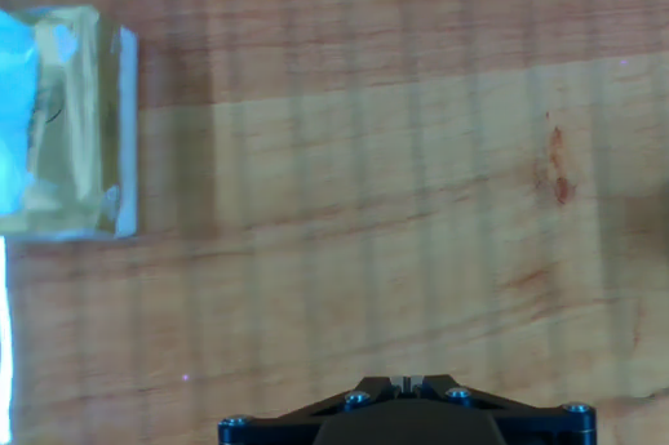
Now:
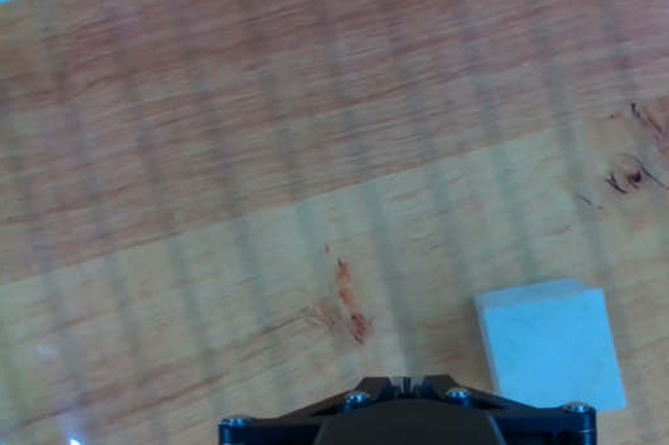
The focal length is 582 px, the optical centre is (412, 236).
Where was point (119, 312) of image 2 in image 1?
[352, 142]
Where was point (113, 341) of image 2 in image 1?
[342, 166]
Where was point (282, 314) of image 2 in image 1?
[496, 166]
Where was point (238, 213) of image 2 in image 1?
[473, 70]
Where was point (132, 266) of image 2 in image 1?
[371, 102]
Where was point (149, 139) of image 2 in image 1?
out of view
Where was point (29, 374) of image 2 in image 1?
[261, 183]
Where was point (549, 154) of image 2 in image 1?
out of view
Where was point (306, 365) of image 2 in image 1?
[510, 215]
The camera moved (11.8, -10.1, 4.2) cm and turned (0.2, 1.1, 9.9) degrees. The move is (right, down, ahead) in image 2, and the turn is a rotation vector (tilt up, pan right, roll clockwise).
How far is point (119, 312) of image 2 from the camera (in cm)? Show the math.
Same point in image 1: (352, 142)
Lens distortion: small
Without the rotation = (352, 142) rotated by (-0.2, -1.1, -9.9) degrees = (326, 157)
Parallax in x = 326 − 119 = 207 px
Pixels from centre = 326 − 412 = -86 px
Depth = (focal length × move right − pixels from centre × move ahead) ÷ parallax = (582 × 11.8 − (-86) × 4.2) ÷ 207 = (6867.6 − (-361.2)) ÷ 207 = 7228.8 ÷ 207 = 34.9 cm
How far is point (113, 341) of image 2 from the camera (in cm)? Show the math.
Same point in image 1: (342, 166)
Lens distortion: small
Without the rotation = (342, 166) rotated by (-0.2, -1.1, -9.9) degrees = (320, 182)
Parallax in x = 320 − 113 = 207 px
Pixels from centre = 320 − 412 = -92 px
Depth = (focal length × move right − pixels from centre × move ahead) ÷ parallax = (582 × 11.8 − (-92) × 4.2) ÷ 207 = (6867.6 − (-386.4)) ÷ 207 = 7254 ÷ 207 = 35.0 cm
